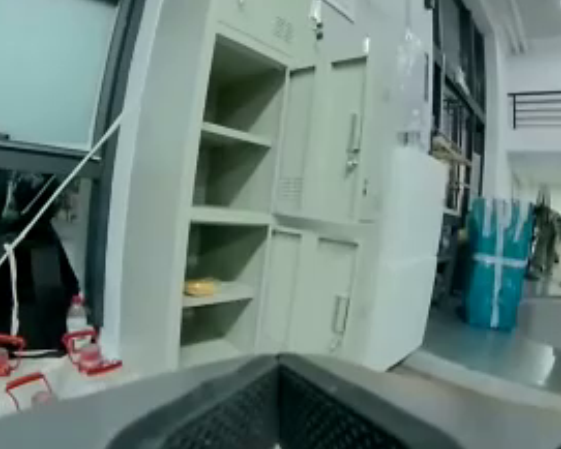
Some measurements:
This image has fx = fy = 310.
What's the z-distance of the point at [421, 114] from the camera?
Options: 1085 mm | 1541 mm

1541 mm

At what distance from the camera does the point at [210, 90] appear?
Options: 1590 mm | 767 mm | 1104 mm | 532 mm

1104 mm

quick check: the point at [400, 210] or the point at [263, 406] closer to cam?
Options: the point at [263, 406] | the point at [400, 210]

the point at [263, 406]

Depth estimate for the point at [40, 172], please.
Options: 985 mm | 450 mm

985 mm

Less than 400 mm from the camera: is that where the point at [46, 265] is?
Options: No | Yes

No

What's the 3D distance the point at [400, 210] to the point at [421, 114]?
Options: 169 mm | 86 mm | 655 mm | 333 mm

655 mm

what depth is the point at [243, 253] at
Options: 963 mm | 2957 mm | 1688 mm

963 mm

